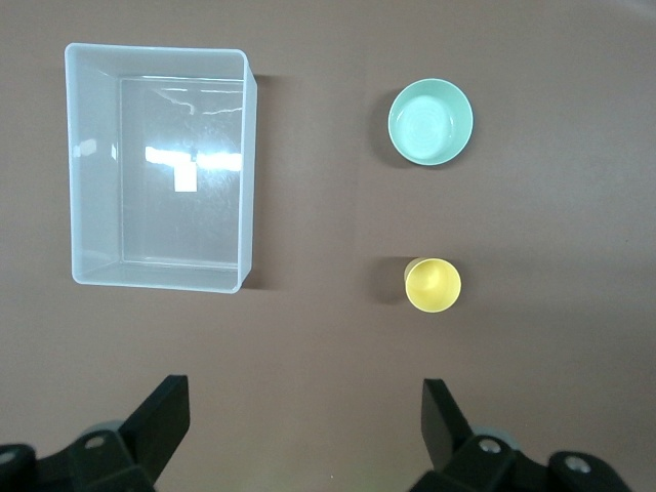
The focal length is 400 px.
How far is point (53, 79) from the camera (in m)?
0.617
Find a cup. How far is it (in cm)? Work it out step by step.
Pixel: (433, 286)
Edge pixels: (432, 258), (432, 313)
Size in pixels = 313 - 258 = 55 px
Actual size ≈ 8.5 cm
Depth = focal length · actual size / size in pixels = 400 · 8.5 / 55 = 61.8 cm
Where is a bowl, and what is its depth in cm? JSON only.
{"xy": [431, 122], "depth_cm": 60.1}
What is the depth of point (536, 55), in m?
0.588
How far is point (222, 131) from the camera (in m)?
0.616
